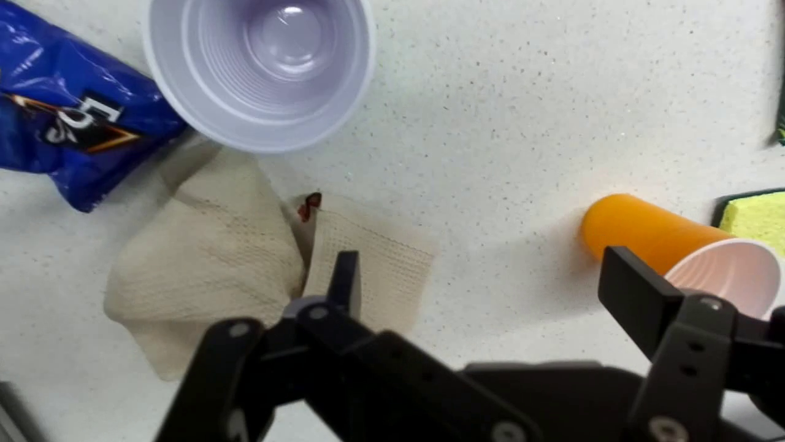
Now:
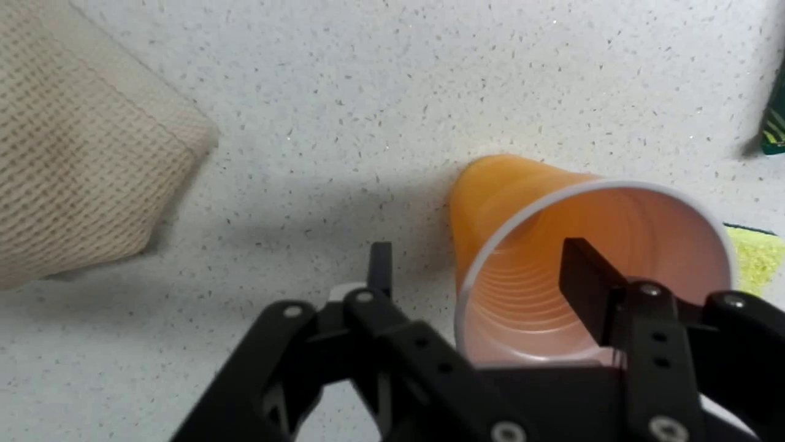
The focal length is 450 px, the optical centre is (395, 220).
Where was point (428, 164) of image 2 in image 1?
[564, 215]
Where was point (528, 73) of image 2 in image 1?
[617, 145]
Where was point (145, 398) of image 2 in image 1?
hidden
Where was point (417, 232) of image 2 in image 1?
[564, 255]
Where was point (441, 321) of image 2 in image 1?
[588, 301]
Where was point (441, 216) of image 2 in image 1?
[577, 241]
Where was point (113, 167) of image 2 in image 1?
[401, 282]
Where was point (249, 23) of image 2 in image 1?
[446, 174]
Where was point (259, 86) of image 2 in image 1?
[456, 206]
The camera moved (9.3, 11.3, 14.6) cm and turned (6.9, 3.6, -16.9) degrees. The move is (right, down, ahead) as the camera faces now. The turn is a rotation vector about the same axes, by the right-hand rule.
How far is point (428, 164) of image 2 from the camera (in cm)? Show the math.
In image 1: (564, 215)
Lens distortion: small
Without the rotation = (564, 215) rotated by (-6.9, -3.6, 16.9) degrees = (521, 313)
Disparity in y = 313 − 164 = 149 px
Pixels from centre = 313 − 220 = 93 px
Depth = (focal length × move down − pixels from centre × move ahead) ÷ disparity = (450 × 11.3 − 93 × 14.6) ÷ 149 = (5085 − 1357.8) ÷ 149 = 3727.2 ÷ 149 = 25.0 cm
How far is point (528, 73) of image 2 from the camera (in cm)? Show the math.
In image 1: (617, 145)
Lens distortion: small
Without the rotation = (617, 145) rotated by (-6.9, -3.6, 16.9) degrees = (586, 262)
Disparity in y = 262 − 73 = 189 px
Pixels from centre = 262 − 220 = 42 px
Depth = (focal length × move down − pixels from centre × move ahead) ÷ disparity = (450 × 11.3 − 42 × 14.6) ÷ 189 = (5085 − 613.2) ÷ 189 = 4471.8 ÷ 189 = 23.7 cm
